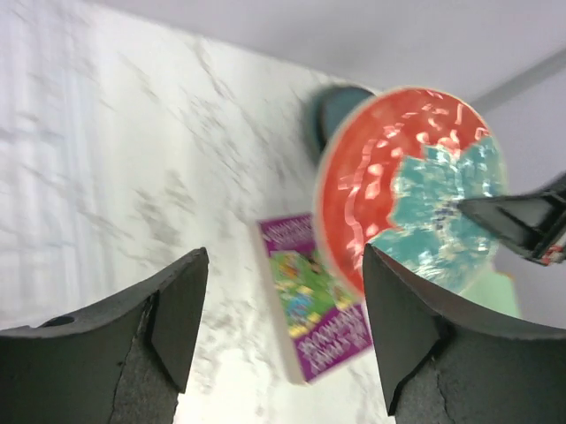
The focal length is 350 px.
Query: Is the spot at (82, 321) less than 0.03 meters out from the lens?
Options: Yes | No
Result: No
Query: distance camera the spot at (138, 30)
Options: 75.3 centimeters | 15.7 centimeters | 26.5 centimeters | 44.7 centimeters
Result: 44.7 centimeters
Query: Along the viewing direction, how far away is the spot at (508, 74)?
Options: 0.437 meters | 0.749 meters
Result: 0.749 meters
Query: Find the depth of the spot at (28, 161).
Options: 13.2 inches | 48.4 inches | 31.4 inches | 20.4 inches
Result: 13.2 inches
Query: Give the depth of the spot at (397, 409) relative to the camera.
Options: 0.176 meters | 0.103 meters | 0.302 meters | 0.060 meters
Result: 0.103 meters
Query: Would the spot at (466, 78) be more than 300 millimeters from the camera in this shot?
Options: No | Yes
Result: Yes
